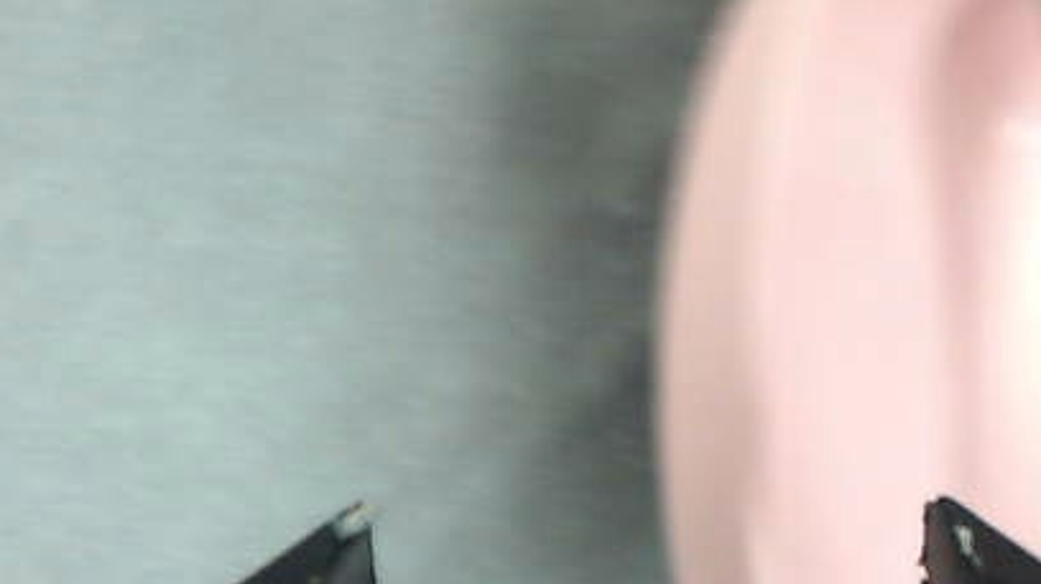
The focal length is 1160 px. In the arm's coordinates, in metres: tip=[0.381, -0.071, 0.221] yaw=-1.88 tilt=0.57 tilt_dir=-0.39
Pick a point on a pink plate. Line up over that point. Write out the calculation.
Pink plate: at (884, 266)
Spot straight below the gripper: (623, 521)
Error right in the picture ≈ 0.056 m
Error up in the picture ≈ 0.056 m
Picture right, in the arm's axes = (cos(yaw), sin(yaw)) = (cos(-1.88), sin(-1.88)) = (-0.304, -0.953)
Picture up, in the arm's axes = (-sin(yaw), cos(yaw)) = (0.953, -0.304)
Move = error right × picture right + error up × picture up = 0.056 × (-0.304, -0.953) + 0.056 × (0.953, -0.304) = (0.036, -0.070) m
New position = tip + move = (0.381, -0.071) + (0.036, -0.070) = (0.417, -0.141) m
Length of the move = √(0.036² + (-0.070)²) = 0.079 m
Already lined up (within 0.02 m)? 0.079 ≥ 0.02, so no
